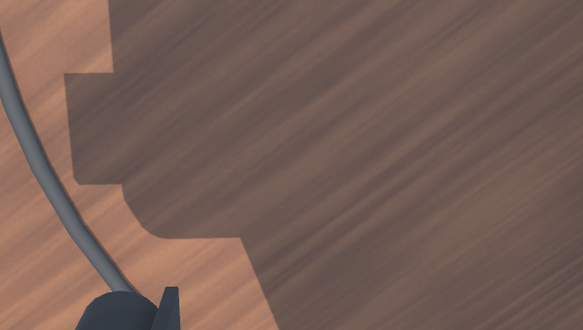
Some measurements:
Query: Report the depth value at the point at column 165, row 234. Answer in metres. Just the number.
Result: 0.179
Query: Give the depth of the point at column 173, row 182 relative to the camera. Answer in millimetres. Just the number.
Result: 175
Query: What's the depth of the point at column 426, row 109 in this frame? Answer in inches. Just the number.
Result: 6.8
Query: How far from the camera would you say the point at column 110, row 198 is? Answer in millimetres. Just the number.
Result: 176
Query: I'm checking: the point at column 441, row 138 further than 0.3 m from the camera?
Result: No.
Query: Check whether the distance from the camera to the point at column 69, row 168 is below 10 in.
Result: Yes.
